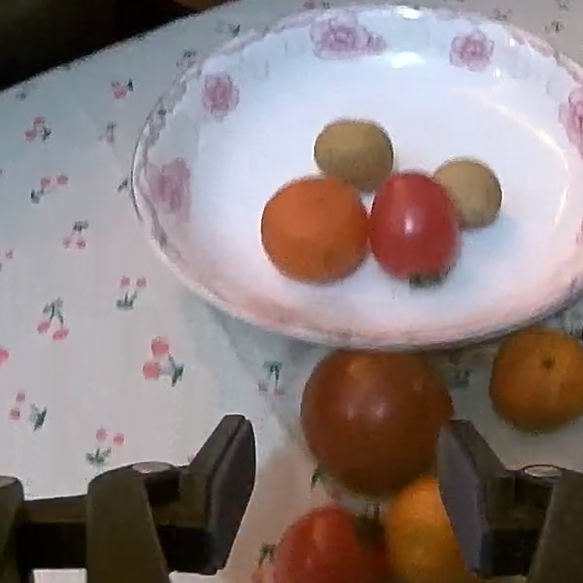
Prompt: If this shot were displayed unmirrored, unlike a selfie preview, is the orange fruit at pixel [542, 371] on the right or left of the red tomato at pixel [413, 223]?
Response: Right

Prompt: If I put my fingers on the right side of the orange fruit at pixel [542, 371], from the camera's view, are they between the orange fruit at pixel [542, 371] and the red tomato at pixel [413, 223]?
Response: No

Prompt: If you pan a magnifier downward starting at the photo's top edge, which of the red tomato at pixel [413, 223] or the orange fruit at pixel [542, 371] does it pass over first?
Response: The red tomato

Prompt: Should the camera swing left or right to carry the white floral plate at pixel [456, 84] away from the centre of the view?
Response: Left

